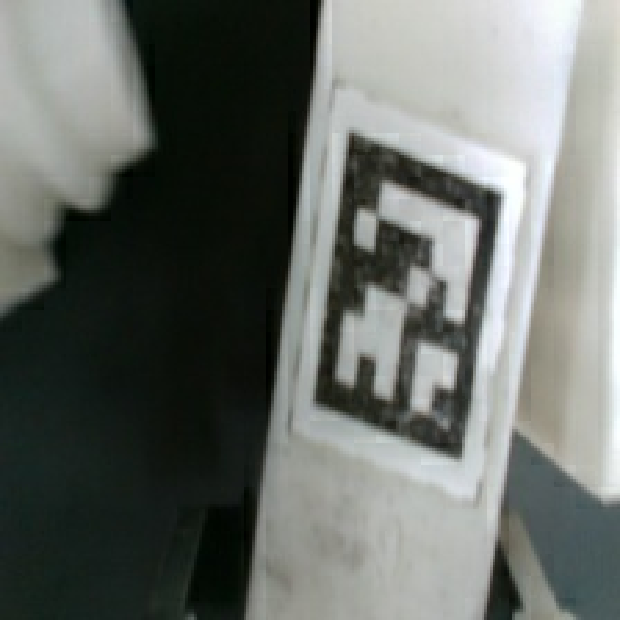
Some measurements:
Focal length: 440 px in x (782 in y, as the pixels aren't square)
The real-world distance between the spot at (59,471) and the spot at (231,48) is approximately 6.0 centimetres.
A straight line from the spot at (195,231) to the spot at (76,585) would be 4.9 centimetres long.
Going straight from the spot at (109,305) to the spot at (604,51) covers 9.5 centimetres.
